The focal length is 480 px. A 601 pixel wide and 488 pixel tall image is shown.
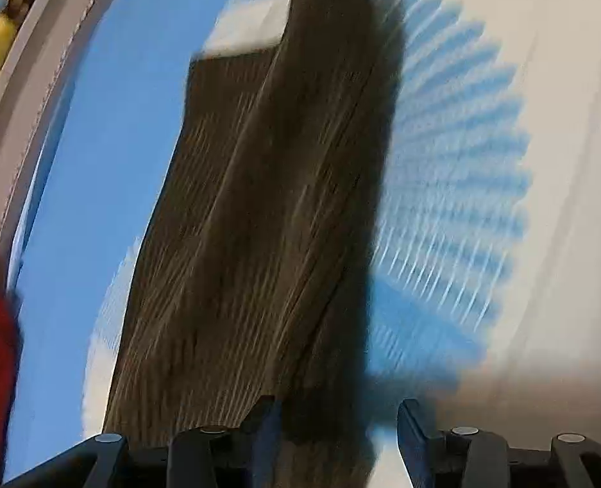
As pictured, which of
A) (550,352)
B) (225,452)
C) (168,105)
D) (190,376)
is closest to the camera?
(225,452)

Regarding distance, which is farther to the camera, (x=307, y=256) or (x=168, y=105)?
(x=168, y=105)

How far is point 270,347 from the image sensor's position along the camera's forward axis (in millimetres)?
183

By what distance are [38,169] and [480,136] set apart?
0.72 meters

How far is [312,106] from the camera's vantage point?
21.0cm

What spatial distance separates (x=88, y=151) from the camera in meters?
0.54

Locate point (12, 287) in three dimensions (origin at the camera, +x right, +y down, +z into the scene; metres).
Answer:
(-0.484, 0.058, 0.704)

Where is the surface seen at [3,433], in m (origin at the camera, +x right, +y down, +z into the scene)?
(-0.476, 0.277, 0.613)

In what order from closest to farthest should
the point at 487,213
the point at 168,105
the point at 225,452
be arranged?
1. the point at 225,452
2. the point at 487,213
3. the point at 168,105

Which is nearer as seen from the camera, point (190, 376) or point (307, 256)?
point (307, 256)

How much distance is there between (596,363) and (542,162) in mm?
69

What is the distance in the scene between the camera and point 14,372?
60.4 centimetres

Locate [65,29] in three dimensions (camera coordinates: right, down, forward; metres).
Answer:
(-0.524, -0.486, 0.908)

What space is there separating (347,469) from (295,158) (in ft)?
0.43

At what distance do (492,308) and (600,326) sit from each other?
37 millimetres

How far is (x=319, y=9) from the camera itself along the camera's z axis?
21.3 cm

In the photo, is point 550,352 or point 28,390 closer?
point 550,352

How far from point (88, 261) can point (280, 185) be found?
0.30 m

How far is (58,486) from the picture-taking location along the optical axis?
71 millimetres

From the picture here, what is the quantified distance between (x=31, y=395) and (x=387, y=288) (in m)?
0.55

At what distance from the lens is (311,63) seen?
8.19 inches

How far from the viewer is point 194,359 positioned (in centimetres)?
21.3

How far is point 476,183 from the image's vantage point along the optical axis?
6.55 inches
